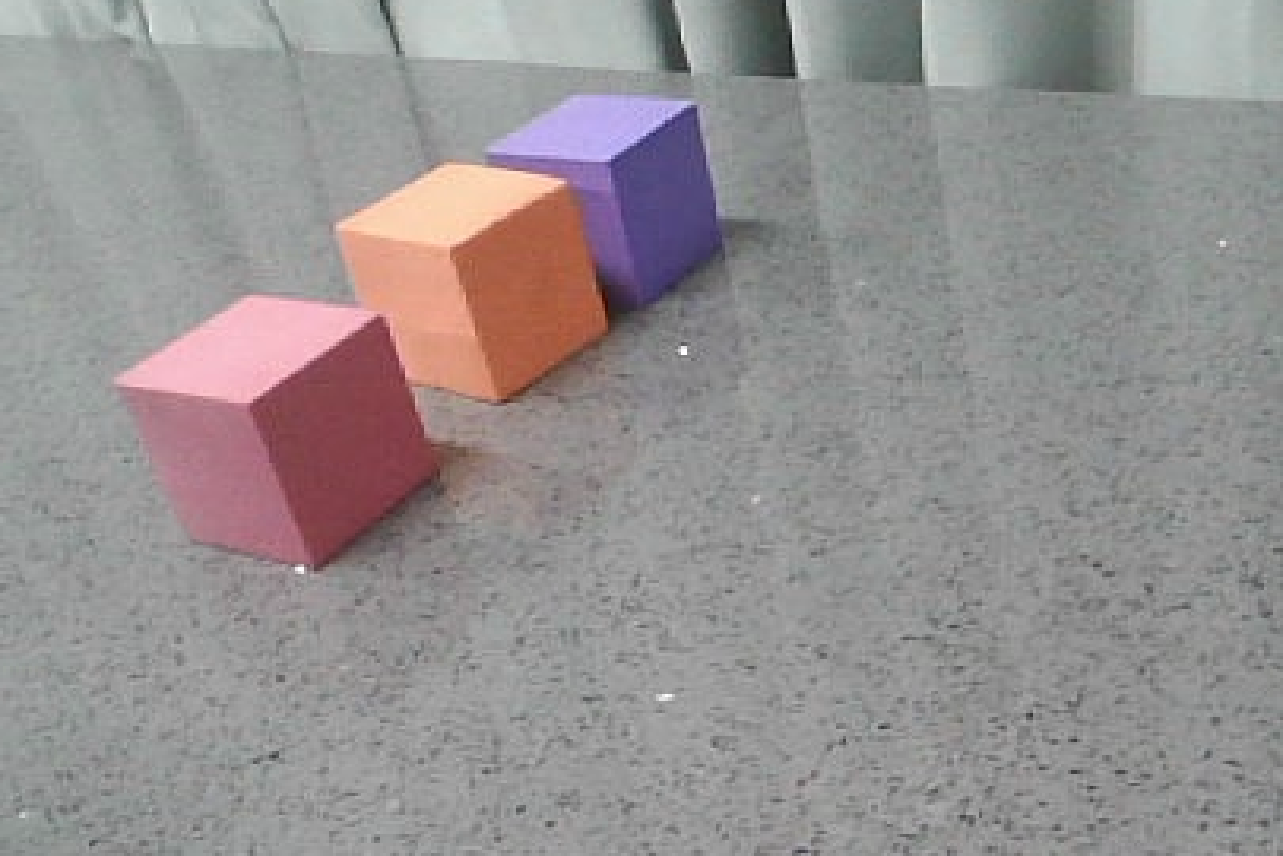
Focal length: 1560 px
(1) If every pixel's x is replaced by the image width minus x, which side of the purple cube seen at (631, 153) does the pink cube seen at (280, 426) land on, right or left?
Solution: right
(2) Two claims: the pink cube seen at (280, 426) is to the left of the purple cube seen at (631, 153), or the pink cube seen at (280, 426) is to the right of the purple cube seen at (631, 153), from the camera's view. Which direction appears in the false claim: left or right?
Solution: right
